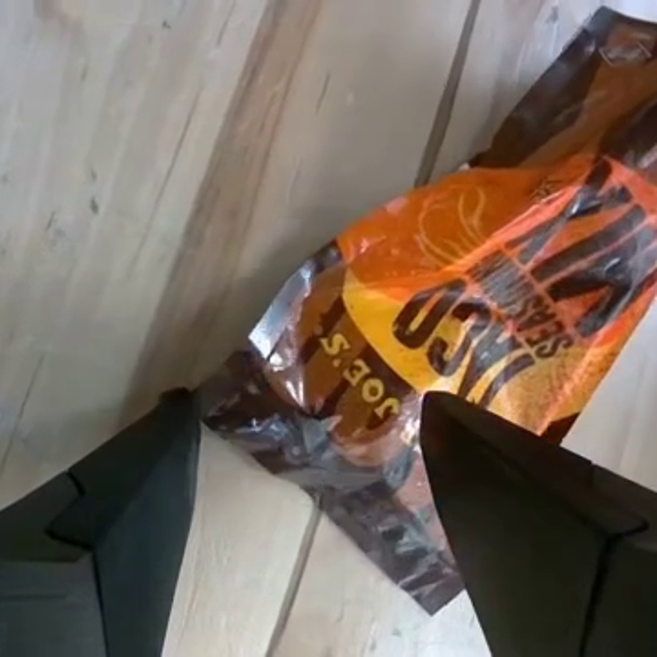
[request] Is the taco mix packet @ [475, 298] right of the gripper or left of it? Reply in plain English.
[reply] Measured against the claw, the taco mix packet @ [475, 298] lies right.
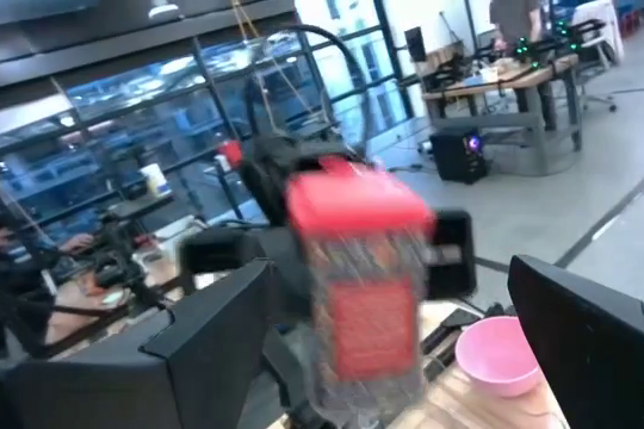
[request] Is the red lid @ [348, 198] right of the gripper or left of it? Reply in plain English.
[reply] Measured against the claw, the red lid @ [348, 198] lies left.
